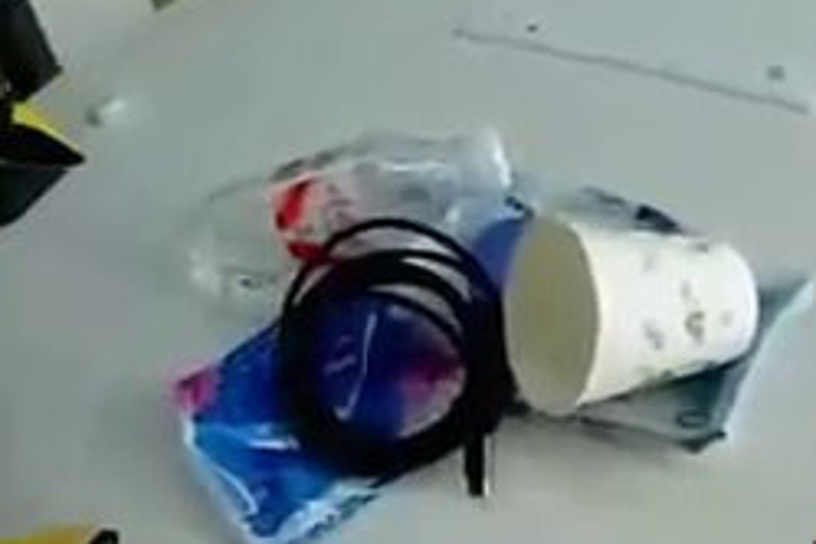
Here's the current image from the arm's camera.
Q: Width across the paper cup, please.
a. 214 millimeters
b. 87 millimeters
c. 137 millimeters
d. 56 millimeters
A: d.
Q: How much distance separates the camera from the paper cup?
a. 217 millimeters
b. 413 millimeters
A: a.
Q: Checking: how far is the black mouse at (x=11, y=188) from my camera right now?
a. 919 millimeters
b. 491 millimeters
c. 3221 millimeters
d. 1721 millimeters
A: b.
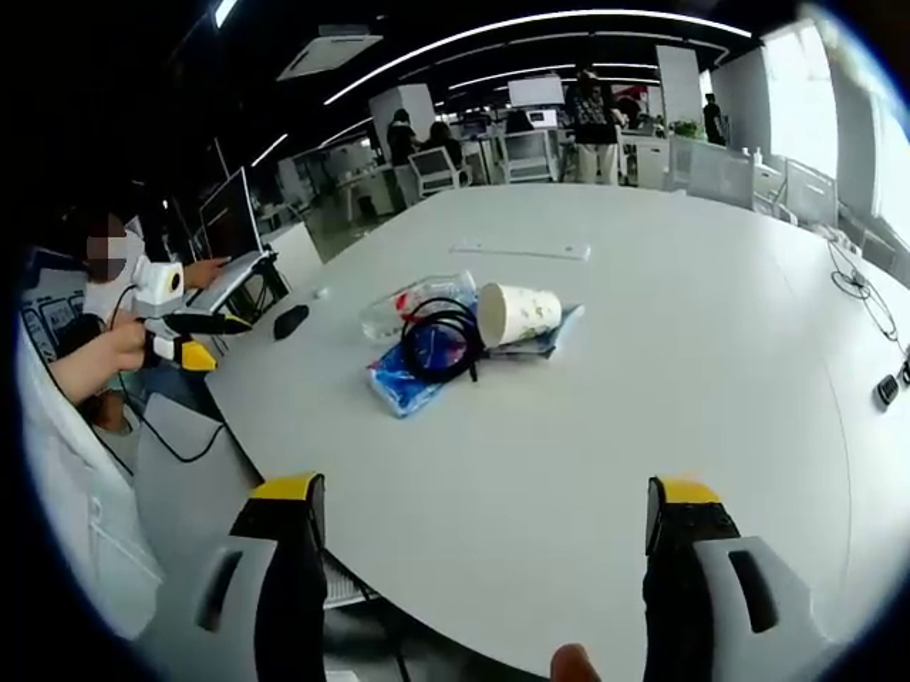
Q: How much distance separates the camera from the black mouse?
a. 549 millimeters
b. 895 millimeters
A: a.
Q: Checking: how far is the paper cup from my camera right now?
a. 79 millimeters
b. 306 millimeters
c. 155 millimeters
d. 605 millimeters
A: b.
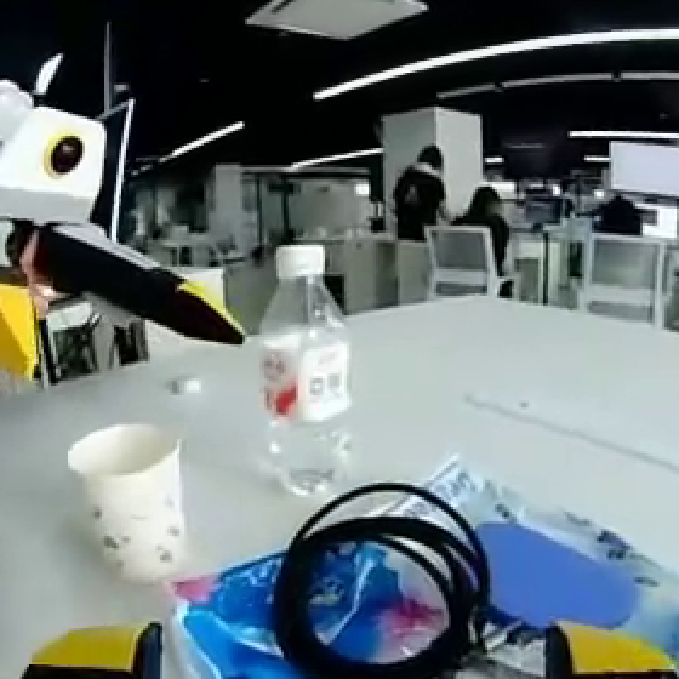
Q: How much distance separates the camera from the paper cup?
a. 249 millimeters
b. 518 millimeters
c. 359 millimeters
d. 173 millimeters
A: a.
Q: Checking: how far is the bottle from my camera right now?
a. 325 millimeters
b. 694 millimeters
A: a.
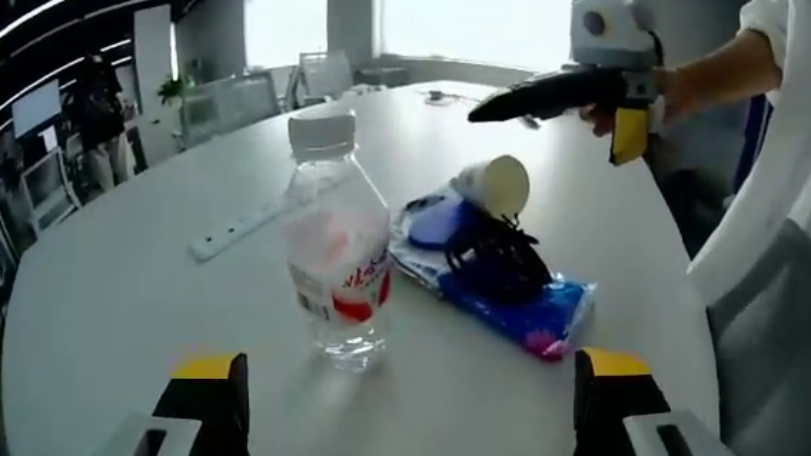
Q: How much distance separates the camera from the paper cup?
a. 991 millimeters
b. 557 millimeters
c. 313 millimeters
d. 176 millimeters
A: c.
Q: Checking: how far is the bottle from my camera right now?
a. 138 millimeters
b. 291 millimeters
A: a.
